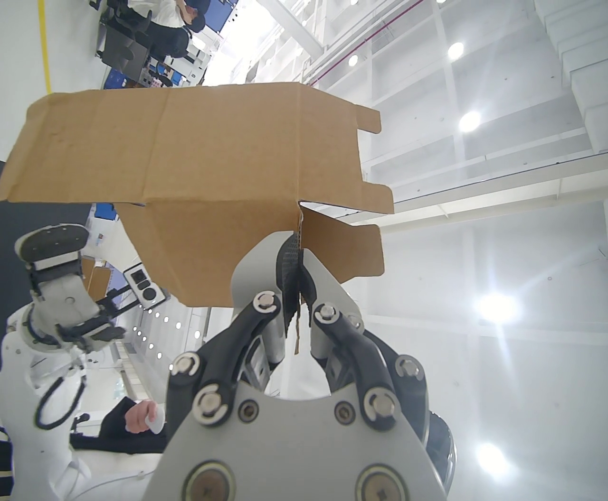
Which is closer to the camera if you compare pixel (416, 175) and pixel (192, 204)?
pixel (192, 204)

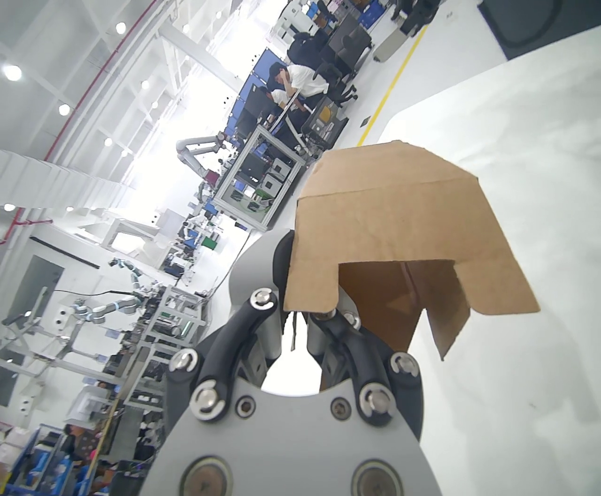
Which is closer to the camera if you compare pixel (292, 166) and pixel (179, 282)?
pixel (292, 166)

